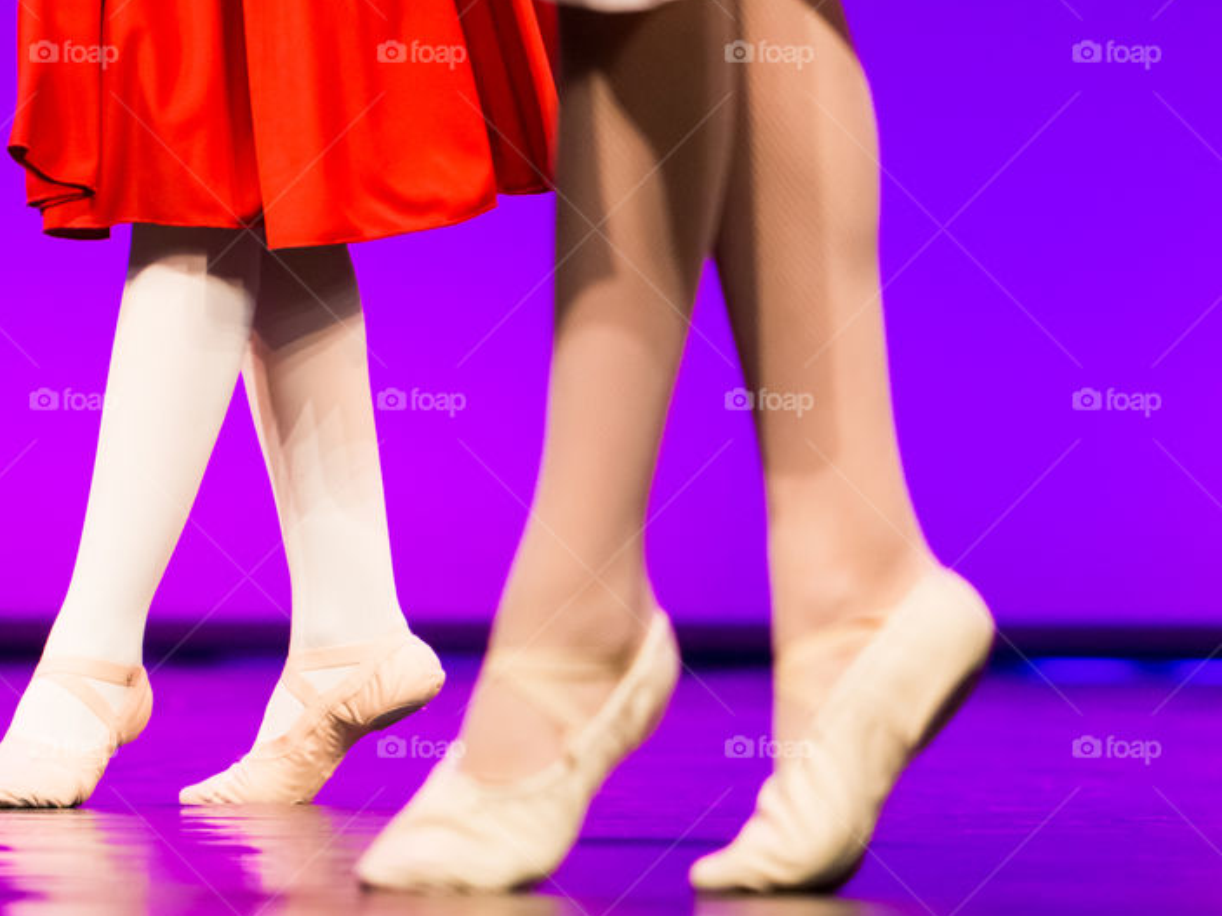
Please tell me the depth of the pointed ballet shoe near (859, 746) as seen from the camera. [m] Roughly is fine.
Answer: 1.4
